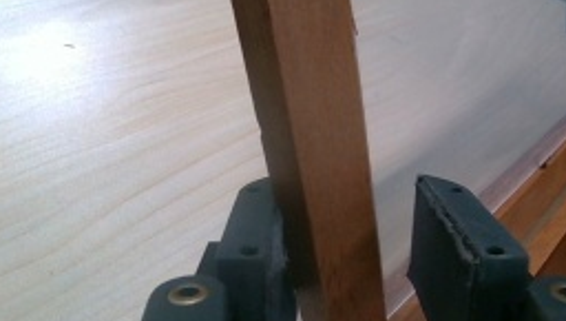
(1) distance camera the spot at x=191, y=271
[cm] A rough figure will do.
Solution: ~18 centimeters
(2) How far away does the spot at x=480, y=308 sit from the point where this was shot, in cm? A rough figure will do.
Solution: ~7 centimeters
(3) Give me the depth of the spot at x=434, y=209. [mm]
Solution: ~85 millimeters
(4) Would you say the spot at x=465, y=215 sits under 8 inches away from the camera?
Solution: Yes
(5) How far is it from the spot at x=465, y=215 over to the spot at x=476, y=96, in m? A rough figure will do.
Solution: ~0.05 meters
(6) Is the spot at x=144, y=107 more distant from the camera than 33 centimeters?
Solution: No
